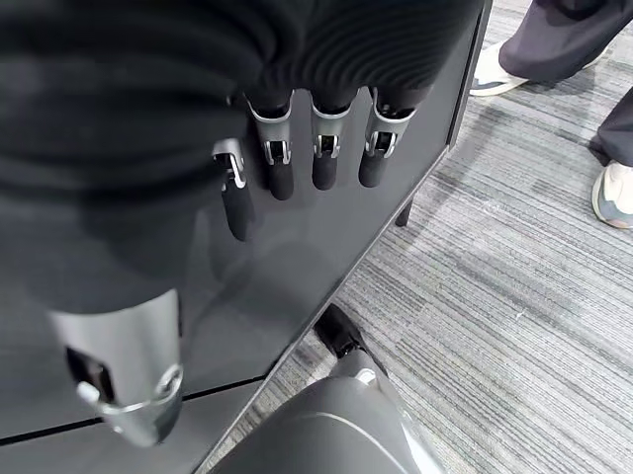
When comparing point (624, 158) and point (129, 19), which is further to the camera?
point (624, 158)

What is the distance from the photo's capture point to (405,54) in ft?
0.24

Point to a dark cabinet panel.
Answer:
(326, 257)

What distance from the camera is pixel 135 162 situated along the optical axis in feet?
0.19

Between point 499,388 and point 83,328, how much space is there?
1.952 ft

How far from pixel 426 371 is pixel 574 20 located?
63.8 centimetres

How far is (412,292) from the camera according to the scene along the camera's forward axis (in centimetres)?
56.8

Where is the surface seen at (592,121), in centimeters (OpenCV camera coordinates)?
(56.4, -25.3, 59.1)

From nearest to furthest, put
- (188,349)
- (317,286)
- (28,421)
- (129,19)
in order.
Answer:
(129,19), (28,421), (188,349), (317,286)

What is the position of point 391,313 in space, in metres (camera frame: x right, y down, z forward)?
(0.165, 0.111, 0.566)

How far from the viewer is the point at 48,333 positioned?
5.31 inches

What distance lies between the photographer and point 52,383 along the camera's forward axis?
0.492 feet

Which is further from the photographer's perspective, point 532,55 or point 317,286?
point 532,55

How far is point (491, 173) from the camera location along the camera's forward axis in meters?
0.61

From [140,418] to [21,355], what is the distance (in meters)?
0.09

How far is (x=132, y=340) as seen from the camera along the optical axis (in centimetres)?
6.6

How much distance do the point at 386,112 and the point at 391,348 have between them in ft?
1.68

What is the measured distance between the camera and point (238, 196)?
0.499ft
